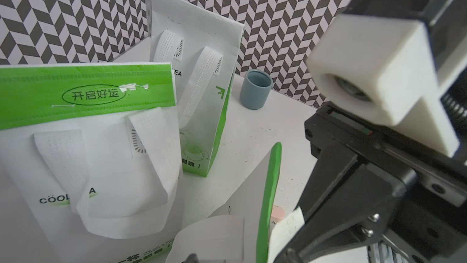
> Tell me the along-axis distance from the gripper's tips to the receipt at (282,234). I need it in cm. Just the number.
1.4
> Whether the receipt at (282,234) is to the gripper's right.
yep
